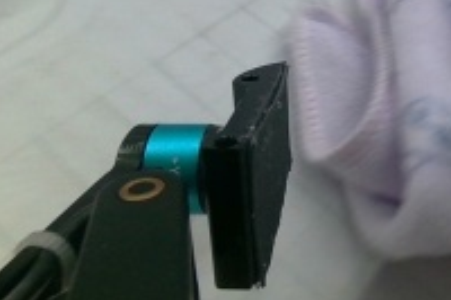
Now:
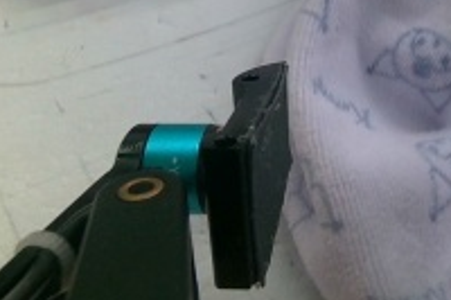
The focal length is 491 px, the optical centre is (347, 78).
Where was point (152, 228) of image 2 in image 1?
on the gripper
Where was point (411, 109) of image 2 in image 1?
hidden
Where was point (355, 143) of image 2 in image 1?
hidden
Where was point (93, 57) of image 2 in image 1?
out of view
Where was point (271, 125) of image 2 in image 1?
on the gripper
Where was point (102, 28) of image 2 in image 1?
out of view
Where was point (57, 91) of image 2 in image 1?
out of view
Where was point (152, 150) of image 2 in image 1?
on the gripper
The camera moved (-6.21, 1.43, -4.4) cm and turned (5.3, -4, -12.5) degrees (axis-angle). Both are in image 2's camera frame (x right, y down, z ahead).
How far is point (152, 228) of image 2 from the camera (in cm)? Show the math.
Match in image 1: it moves with the camera, so can't triangulate
Depth by eye: about 6.0 cm
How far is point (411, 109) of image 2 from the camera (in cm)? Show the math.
Match in image 1: hidden, so can't triangulate
Depth by eye: about 14.8 cm
